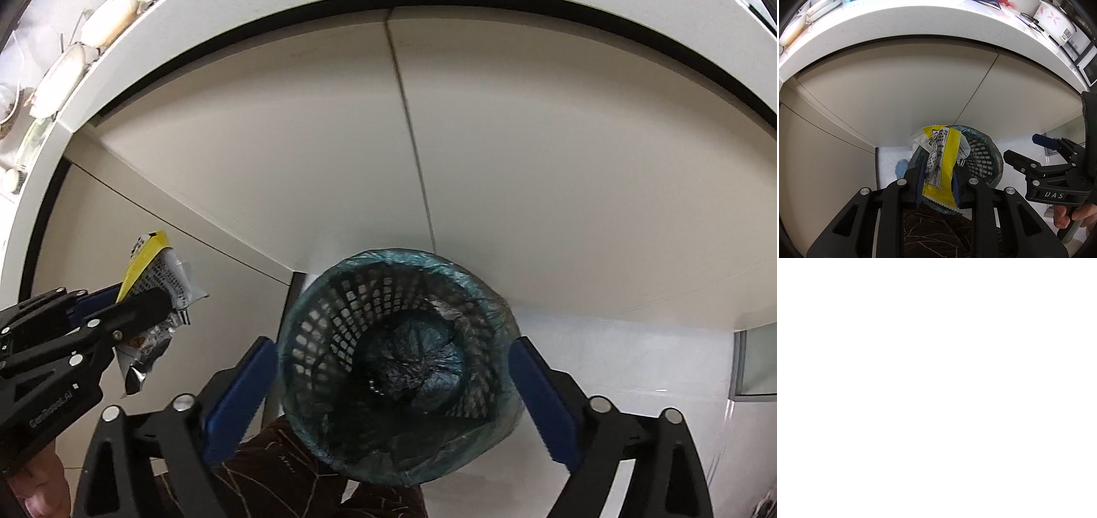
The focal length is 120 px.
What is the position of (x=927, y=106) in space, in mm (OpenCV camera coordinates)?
(-24, -61, 307)

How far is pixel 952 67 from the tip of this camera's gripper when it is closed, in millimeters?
153

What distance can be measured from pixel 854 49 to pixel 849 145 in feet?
1.417

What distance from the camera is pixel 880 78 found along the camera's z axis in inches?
7.32

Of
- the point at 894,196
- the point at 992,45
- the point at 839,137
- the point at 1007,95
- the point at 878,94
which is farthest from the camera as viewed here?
the point at 839,137

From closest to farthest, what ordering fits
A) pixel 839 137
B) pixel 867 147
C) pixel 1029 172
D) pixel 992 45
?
pixel 1029 172 < pixel 992 45 < pixel 839 137 < pixel 867 147

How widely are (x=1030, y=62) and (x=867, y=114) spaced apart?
411 mm

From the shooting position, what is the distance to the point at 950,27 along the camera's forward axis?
0.096 m

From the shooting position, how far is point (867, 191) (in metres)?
0.062

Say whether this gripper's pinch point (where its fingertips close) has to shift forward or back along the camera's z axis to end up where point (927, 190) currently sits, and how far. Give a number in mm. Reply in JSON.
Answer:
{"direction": "back", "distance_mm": 26}

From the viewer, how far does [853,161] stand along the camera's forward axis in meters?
0.432

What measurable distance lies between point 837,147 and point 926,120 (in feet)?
1.124

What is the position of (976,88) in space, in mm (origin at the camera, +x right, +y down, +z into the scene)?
(87, -92, 247)

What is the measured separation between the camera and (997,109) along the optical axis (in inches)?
13.96

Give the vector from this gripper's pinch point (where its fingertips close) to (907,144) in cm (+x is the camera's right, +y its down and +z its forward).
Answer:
(-16.6, 4.4, 55.8)

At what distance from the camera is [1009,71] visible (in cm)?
18.8

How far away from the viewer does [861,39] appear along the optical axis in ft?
0.292

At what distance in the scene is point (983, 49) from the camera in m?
0.147

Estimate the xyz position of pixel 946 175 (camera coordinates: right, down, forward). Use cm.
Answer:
(0.8, 3.8, 9.9)

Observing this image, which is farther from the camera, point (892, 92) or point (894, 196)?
point (892, 92)

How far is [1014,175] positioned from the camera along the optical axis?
2.878ft

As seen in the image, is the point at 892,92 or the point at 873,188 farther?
the point at 873,188

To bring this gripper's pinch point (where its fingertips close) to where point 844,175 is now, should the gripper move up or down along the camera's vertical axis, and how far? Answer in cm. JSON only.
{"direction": "down", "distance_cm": 14.2}

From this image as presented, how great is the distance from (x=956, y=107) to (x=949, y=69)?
0.150m

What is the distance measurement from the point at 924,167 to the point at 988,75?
20.4 centimetres

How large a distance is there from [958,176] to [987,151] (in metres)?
0.343

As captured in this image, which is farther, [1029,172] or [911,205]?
[1029,172]
